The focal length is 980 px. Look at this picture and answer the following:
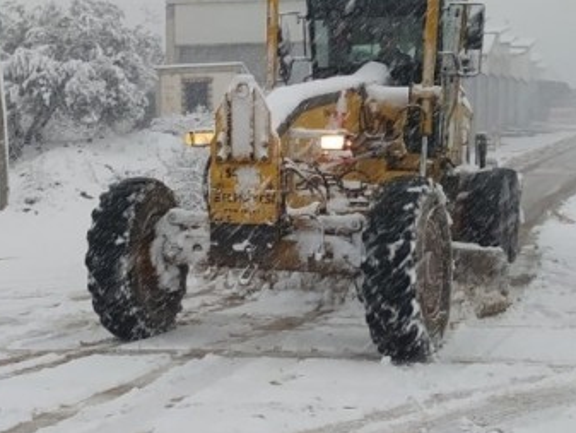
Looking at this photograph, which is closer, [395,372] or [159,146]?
[395,372]

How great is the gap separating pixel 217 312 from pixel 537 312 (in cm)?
265

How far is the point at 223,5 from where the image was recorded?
42.1 meters

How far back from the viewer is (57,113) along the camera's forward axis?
26815mm

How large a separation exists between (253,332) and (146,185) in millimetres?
1392

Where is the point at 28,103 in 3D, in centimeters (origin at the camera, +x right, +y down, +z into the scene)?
(-700, -307, 2611)

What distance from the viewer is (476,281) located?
27.5 feet

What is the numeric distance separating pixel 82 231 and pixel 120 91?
35.8ft

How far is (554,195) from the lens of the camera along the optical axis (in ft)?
73.8

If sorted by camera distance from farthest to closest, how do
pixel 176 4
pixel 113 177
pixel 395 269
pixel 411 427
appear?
pixel 176 4
pixel 113 177
pixel 395 269
pixel 411 427

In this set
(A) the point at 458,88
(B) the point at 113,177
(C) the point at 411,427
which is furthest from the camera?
(B) the point at 113,177

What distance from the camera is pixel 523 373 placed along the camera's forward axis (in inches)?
246

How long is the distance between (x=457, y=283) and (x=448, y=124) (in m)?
1.31

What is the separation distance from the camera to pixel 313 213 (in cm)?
685

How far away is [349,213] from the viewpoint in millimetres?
7126

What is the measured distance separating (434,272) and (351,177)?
129 cm

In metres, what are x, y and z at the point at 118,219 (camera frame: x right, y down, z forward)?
(-1.18, 0.02, 6.78)

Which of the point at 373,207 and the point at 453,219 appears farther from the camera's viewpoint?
the point at 453,219

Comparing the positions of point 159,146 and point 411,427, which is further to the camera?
point 159,146

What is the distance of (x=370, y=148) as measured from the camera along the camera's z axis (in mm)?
7736

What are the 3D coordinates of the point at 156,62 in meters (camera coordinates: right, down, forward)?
(-5.60, -6.55, 41.86)

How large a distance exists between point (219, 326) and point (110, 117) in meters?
20.4

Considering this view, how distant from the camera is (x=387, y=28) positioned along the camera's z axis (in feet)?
27.3
